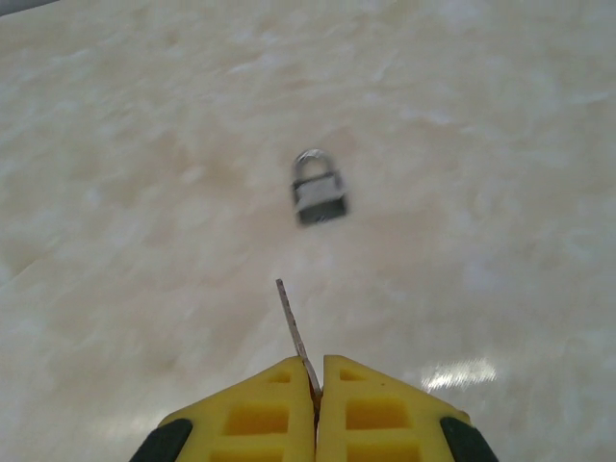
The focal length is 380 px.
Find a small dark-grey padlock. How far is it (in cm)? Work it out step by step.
Pixel: (318, 194)
Edge pixels: (293, 189), (341, 181)
Size in pixels = √((341 - 293)² + (189 - 181)²) = 49 px
Actual size ≈ 3.2 cm
Depth = focal length × actual size / size in pixels = 380 × 3.2 / 49 = 24.8 cm
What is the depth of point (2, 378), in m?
0.252
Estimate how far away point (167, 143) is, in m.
0.284
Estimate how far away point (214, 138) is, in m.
0.279
